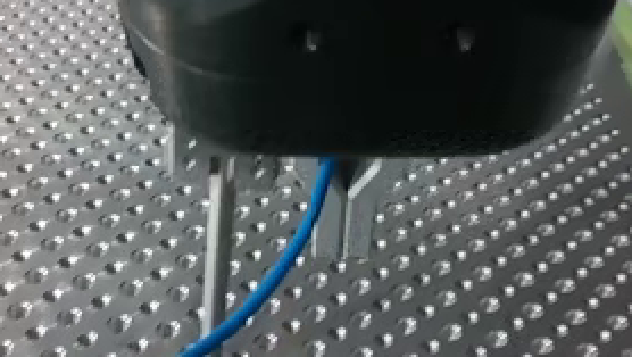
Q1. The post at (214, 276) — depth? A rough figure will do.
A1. 22 cm

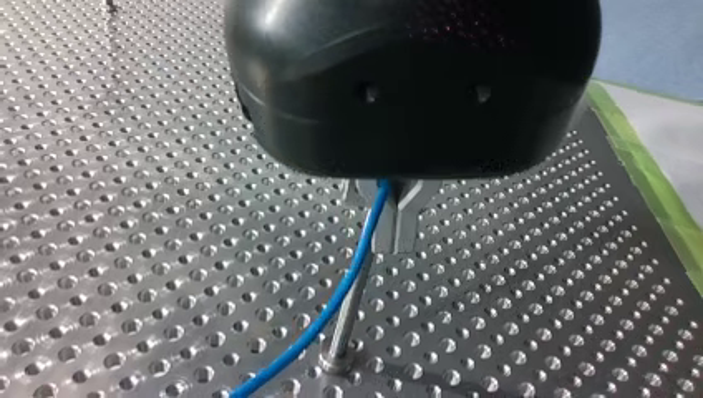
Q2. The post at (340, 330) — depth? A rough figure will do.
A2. 23 cm

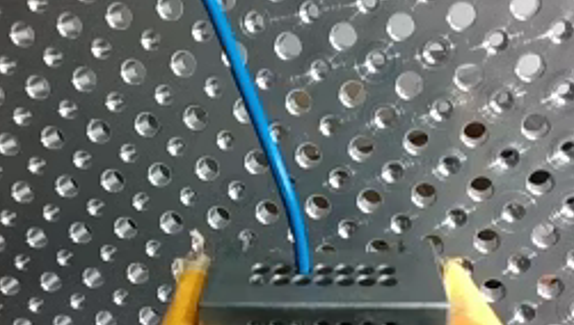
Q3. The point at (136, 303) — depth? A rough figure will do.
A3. 29 cm

